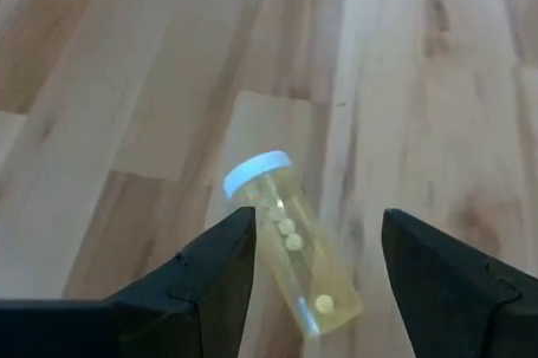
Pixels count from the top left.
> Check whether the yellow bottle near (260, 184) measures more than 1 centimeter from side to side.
Yes
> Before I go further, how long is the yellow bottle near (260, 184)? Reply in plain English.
It comes to about 6.5 centimeters.
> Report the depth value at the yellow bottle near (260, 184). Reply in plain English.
It's 13.7 centimeters away.
